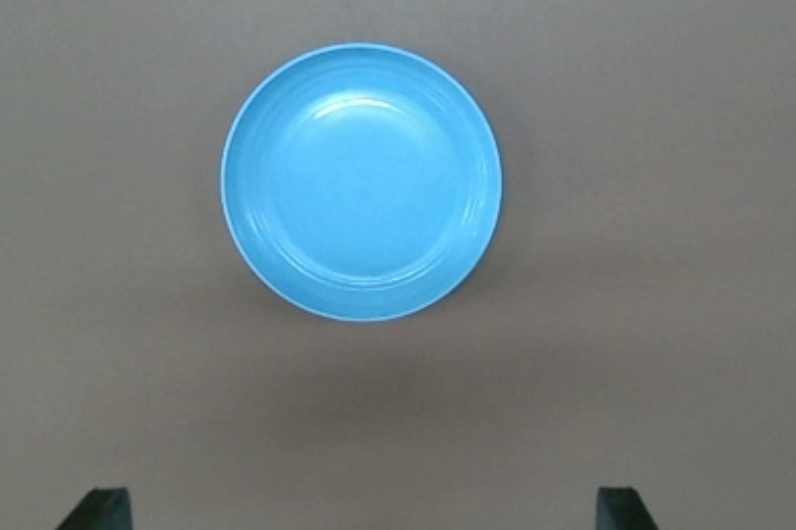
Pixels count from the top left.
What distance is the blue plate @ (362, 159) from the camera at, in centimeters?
57.0 centimeters
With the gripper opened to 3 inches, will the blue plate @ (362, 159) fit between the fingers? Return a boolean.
false
